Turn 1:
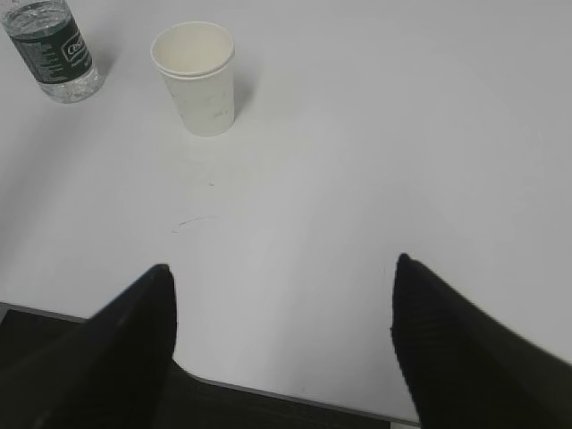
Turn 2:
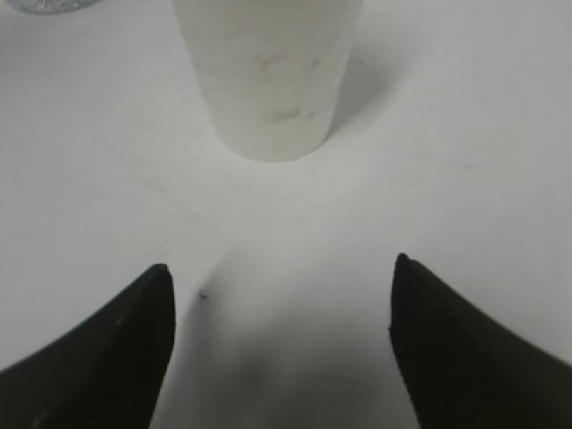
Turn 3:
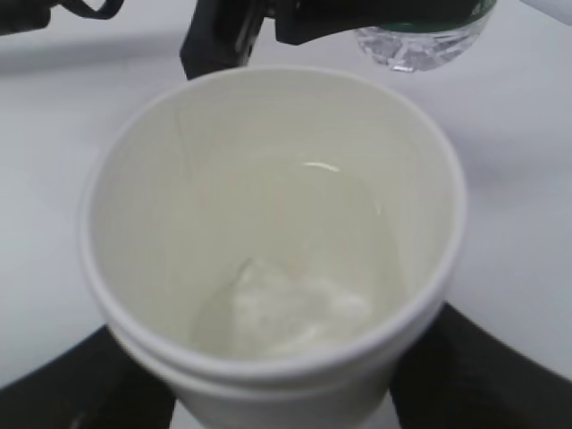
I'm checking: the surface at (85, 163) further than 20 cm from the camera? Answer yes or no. yes
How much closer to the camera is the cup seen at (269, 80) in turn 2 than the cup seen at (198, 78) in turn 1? 22.4 cm
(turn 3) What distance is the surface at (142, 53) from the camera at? about 43.9 cm
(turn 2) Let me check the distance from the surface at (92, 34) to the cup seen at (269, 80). about 15.1 cm
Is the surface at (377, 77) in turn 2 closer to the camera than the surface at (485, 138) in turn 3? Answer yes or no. yes
